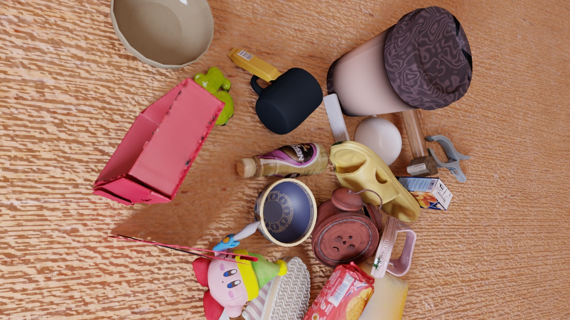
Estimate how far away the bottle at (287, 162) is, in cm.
71.4
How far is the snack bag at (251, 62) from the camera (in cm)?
69.8
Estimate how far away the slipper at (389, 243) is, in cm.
75.5
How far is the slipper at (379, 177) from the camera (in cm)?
80.1
